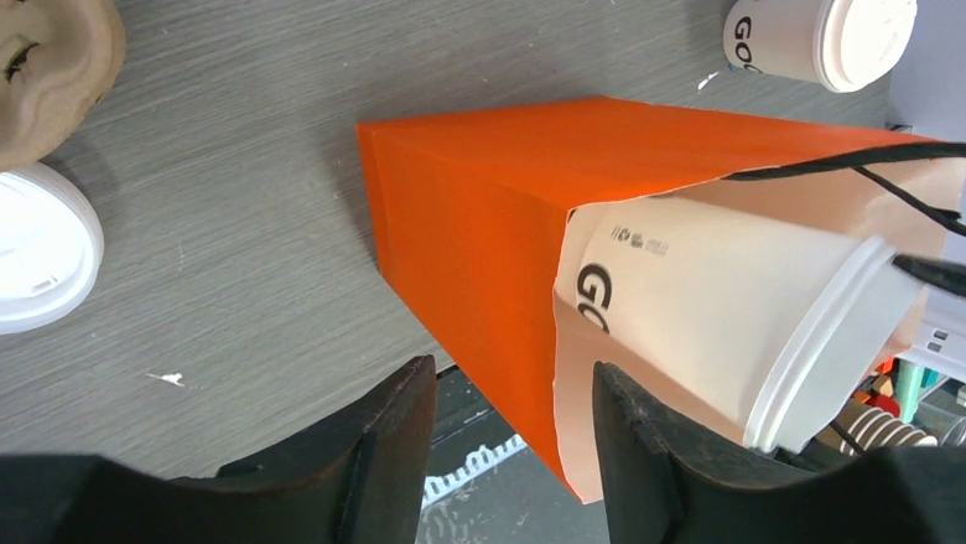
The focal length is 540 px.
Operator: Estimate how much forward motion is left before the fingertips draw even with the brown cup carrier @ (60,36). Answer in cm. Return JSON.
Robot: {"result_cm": 15.9}
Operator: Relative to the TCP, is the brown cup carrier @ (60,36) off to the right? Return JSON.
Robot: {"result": false}
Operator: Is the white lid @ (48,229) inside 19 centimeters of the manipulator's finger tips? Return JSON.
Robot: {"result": false}
